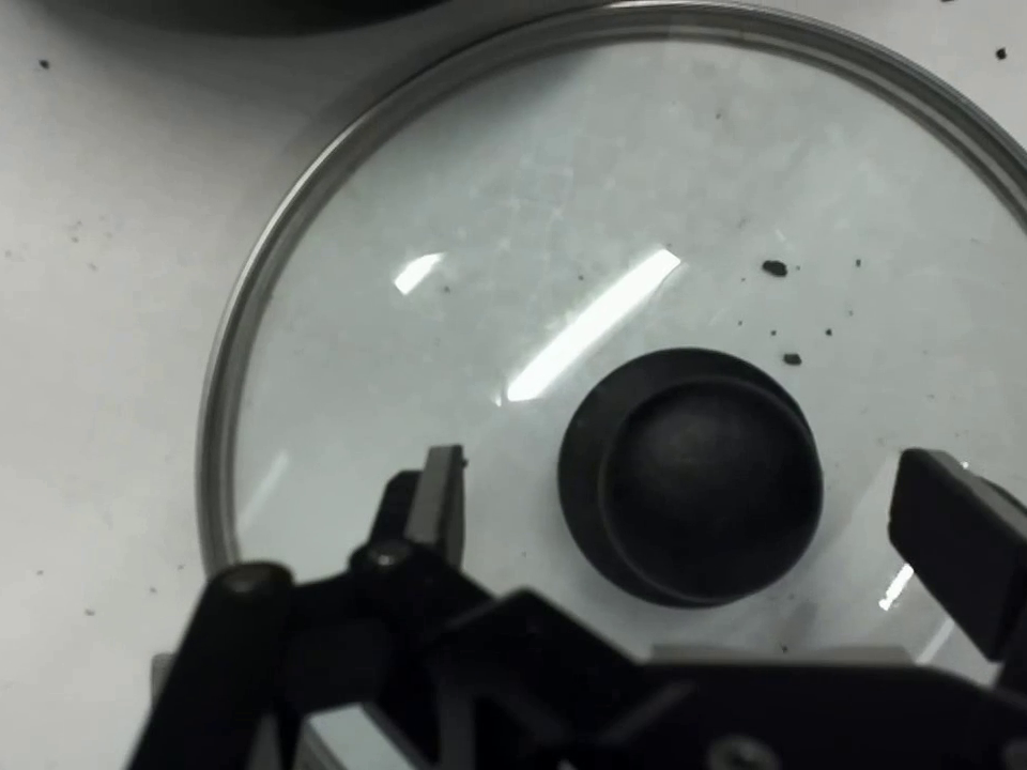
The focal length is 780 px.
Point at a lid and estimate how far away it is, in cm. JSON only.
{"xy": [676, 178], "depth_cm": 22.0}
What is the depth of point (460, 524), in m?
0.14
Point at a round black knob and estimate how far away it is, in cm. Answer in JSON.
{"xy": [690, 466], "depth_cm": 16.2}
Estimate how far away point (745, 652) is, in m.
0.21
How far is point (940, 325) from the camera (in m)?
0.22
